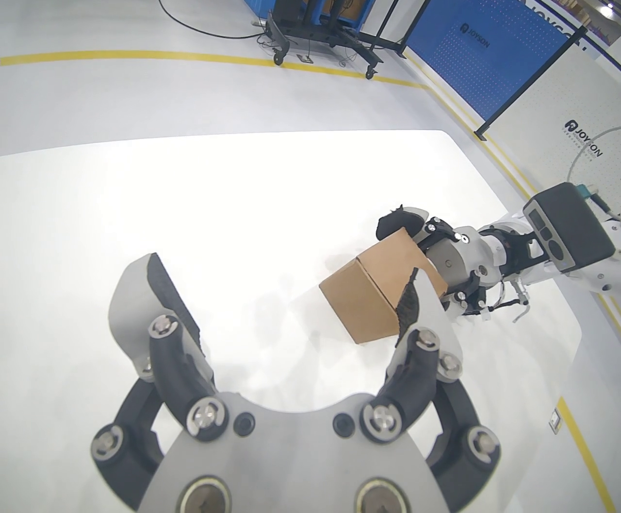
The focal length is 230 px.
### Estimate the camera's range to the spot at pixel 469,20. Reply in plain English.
The spot at pixel 469,20 lies at roughly 2142 millimeters from the camera.

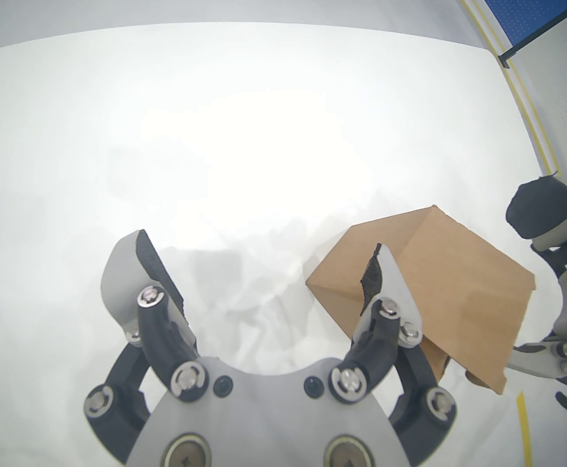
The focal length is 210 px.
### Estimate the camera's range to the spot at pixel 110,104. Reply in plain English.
The spot at pixel 110,104 lies at roughly 153 millimeters from the camera.

